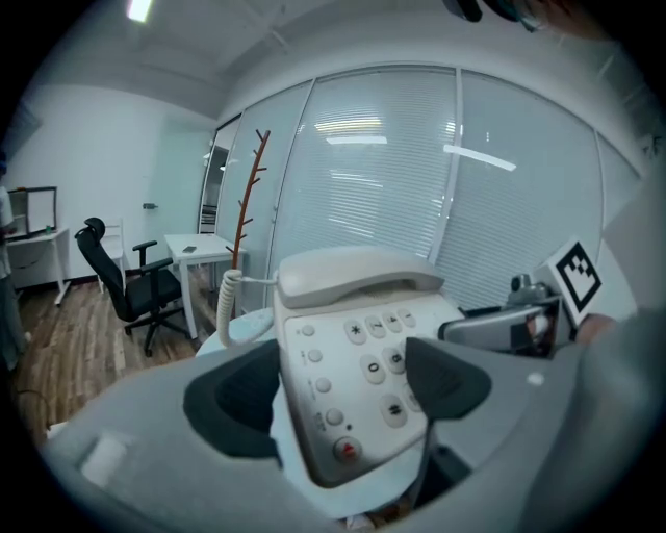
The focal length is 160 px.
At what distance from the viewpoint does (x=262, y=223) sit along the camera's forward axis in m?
1.236

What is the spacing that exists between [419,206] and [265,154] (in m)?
1.337

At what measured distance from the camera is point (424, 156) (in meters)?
0.675

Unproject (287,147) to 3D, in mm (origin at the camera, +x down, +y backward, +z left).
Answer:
(-936, -1047, 383)

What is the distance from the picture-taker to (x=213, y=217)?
2499 mm

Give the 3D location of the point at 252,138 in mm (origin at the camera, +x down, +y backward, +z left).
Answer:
(-1302, -1248, 863)

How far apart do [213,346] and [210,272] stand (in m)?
1.831

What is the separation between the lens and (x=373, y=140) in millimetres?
778

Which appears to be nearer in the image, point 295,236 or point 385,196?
point 385,196

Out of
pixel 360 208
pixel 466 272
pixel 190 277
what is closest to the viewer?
pixel 466 272

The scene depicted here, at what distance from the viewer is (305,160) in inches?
39.14

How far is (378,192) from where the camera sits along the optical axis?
81.4 cm

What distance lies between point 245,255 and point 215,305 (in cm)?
77.6

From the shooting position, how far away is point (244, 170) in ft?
4.348

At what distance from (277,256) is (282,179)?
0.607 m

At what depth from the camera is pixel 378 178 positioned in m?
0.802

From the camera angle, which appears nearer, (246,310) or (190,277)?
(246,310)
